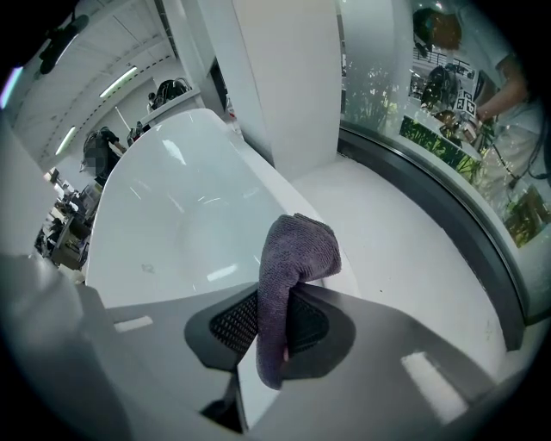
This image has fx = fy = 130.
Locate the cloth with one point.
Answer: (293, 251)
